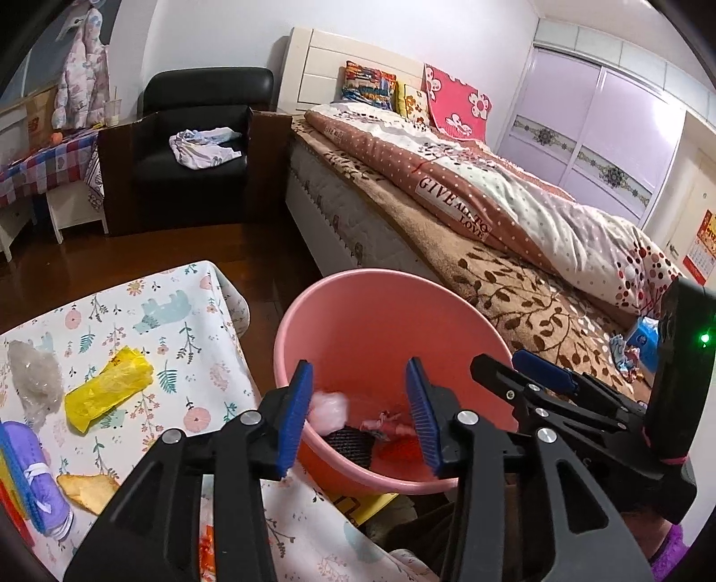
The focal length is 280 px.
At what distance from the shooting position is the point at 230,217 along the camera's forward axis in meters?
1.158

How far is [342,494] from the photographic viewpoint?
0.303 meters

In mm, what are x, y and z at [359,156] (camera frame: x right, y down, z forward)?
(0, -397, 722)

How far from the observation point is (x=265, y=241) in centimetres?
116.3

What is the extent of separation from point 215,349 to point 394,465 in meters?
0.271

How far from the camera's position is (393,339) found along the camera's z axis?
13.21 inches

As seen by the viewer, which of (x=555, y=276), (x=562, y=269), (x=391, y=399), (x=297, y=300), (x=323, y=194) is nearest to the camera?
(x=297, y=300)

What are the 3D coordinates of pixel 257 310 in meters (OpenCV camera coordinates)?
(-0.343, 0.049, 0.892)

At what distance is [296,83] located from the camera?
50.45 inches

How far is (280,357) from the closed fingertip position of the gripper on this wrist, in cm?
7.7

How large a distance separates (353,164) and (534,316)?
0.602 meters

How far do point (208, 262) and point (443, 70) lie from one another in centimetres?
233.3

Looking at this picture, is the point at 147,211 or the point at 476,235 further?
the point at 147,211

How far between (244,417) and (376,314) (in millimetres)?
246

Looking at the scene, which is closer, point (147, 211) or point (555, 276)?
point (555, 276)

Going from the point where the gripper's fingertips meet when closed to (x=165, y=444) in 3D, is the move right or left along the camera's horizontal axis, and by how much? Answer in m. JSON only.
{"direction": "left", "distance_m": 0.058}

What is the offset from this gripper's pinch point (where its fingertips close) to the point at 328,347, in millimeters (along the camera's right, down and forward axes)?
(-34, 23, 174)

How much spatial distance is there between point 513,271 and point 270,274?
0.859 m

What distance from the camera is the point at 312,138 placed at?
0.931 m

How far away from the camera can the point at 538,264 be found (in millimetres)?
438

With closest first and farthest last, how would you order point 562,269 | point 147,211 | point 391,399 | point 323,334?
point 323,334, point 391,399, point 562,269, point 147,211

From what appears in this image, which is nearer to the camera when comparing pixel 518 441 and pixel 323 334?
pixel 518 441

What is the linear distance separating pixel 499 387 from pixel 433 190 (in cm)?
46.3

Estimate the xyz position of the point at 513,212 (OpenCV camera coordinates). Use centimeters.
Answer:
(28.4, -15.2, 43.5)

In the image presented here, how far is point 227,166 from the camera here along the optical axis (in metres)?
0.969

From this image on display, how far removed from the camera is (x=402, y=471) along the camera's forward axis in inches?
11.42

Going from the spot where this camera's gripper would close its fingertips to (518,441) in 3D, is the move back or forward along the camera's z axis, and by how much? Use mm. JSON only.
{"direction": "back", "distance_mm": 61}
